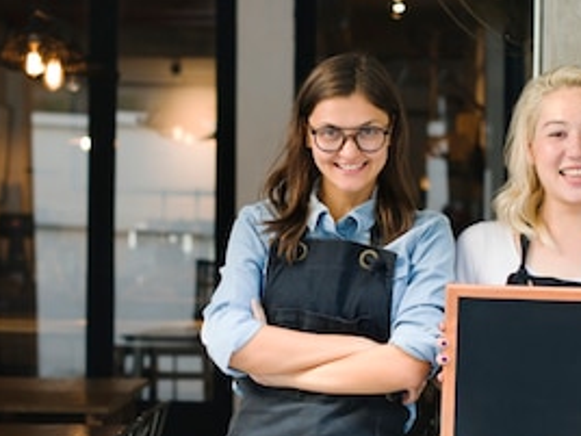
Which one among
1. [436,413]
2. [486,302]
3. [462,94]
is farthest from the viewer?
[462,94]

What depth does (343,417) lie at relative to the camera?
9.78 feet

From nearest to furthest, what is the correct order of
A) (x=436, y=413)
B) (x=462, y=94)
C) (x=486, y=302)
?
(x=486, y=302) < (x=436, y=413) < (x=462, y=94)

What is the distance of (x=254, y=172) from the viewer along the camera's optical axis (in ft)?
28.9

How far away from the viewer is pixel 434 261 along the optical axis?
307cm

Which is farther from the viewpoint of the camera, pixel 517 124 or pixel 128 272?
pixel 128 272

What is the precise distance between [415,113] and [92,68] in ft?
7.59

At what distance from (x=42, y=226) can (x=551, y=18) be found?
18.4 ft

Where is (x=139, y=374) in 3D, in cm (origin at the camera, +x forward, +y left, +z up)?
(903, 84, -87)

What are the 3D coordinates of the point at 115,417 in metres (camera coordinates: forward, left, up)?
(6.90, 0.74, -0.85)

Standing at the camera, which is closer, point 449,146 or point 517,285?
point 517,285

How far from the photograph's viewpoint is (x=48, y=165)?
9.11 meters

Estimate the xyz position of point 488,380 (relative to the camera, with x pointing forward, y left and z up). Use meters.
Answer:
(2.82, -0.35, -0.28)

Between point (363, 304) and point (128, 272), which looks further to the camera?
point (128, 272)

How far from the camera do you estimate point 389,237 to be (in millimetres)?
3120

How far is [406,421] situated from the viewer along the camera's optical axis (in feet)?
10.2

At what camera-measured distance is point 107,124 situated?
903 centimetres

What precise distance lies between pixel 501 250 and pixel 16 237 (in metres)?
6.35

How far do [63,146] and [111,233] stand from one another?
56 cm

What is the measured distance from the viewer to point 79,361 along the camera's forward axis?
29.7ft

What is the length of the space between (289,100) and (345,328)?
587 cm

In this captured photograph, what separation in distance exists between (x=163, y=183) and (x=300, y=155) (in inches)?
231

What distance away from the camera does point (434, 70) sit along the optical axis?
8911 mm
